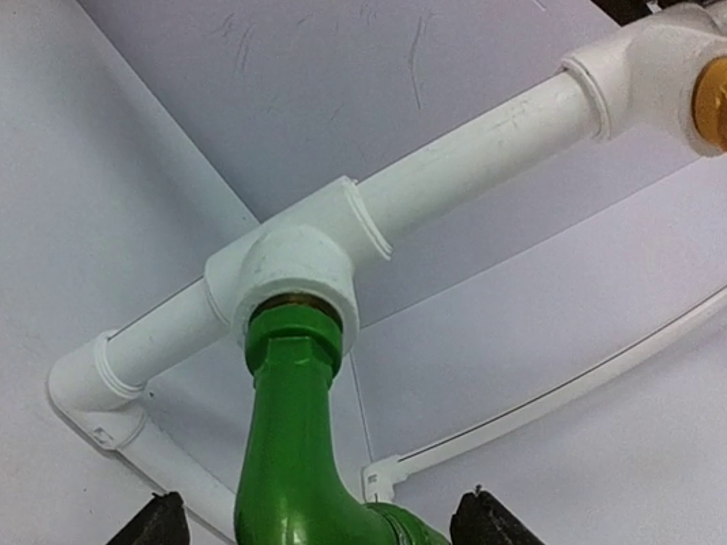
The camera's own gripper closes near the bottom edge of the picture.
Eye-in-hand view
Operator: What's the forward offset of the white tee fitting seen at (289, 277) from the fingertips along the tool axis? (Unit: inches) Roughly is fine.
Robot: 2 inches
Operator: Is the white tee fitting seen at (289, 277) on the left or right of the gripper as seen in the photo?
Robot: Left
Operator: To center the gripper's aim on the white tee fitting seen at (289, 277), which vertical direction in the camera picture?
Robot: Up
